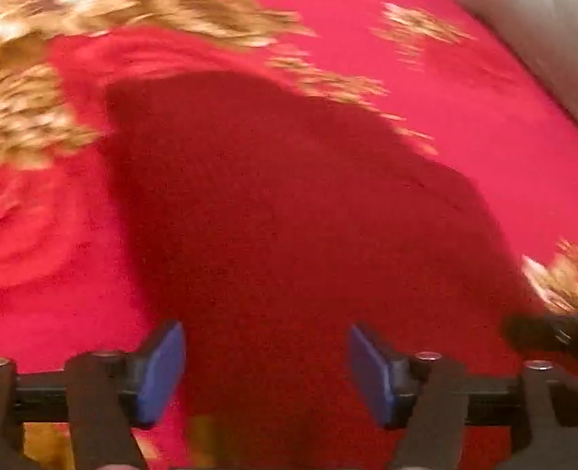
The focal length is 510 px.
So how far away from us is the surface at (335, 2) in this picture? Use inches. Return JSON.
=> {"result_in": 29.6}
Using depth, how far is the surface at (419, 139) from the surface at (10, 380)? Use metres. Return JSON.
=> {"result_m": 0.507}
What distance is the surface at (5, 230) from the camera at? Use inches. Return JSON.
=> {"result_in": 11.3}
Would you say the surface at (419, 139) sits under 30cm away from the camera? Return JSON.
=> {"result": false}
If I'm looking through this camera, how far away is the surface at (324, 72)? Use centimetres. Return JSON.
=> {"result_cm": 56.5}
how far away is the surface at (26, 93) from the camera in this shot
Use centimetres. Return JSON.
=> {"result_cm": 37.9}
